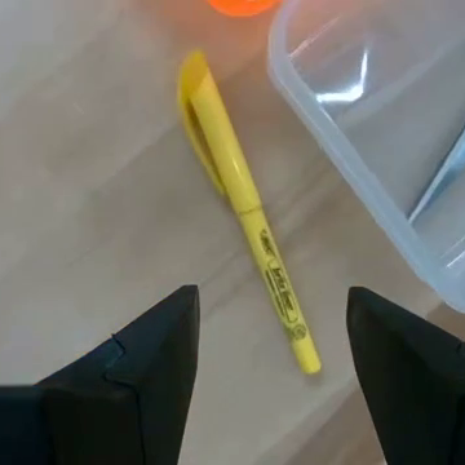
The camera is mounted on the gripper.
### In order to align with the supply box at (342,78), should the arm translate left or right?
Right.

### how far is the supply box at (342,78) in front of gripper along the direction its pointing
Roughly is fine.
Approximately 8 centimeters.

